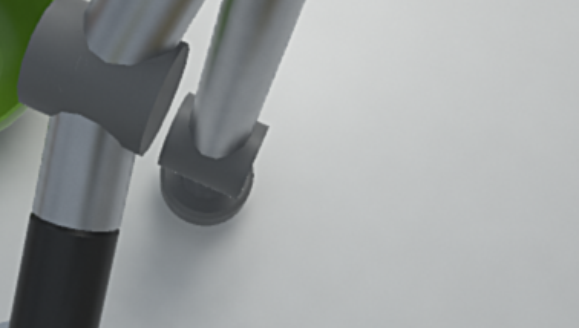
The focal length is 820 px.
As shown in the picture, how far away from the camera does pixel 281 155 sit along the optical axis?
69.6 cm

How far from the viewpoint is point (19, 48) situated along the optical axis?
675mm

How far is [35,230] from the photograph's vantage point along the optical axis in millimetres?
369

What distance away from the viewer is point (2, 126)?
1.948 feet

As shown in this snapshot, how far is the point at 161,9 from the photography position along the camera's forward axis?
13.24 inches

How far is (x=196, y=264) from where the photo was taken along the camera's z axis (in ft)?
2.162

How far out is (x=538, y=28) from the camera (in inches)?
30.16

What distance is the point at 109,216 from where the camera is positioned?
374mm

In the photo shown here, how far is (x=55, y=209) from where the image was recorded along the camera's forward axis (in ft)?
1.194
